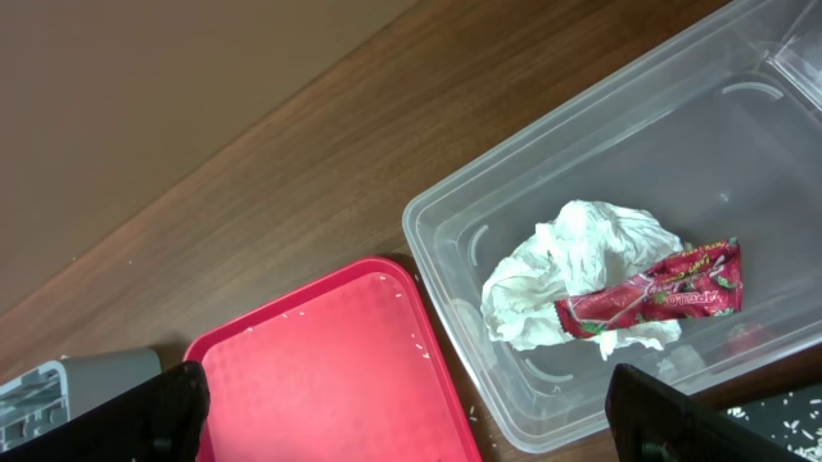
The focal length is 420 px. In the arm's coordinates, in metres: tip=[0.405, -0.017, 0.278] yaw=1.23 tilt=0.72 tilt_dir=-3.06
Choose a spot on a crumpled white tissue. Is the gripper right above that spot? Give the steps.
Crumpled white tissue: at (579, 262)
Going straight down, the gripper lands at: (518, 338)
Gap right in the image ≈ 0.051 m
Gap up in the image ≈ 0.057 m
Image right, in the arm's axes = (cos(yaw), sin(yaw)) = (cos(1.23), sin(1.23)) = (0.334, 0.942)
Image up, in the arm's axes = (-sin(yaw), cos(yaw)) = (-0.942, 0.334)
Move = gap right × image right + gap up × image up = 0.051 × (0.334, 0.942) + 0.057 × (-0.942, 0.334) = (-0.037, 0.067) m
Target = tip + move = (0.405, -0.017) + (-0.037, 0.067) = (0.368, 0.050) m
Distance to move = √((-0.037)² + 0.067²) = 0.077 m
Lined up (within 0.02 m)? 0.077 ≥ 0.02, so no
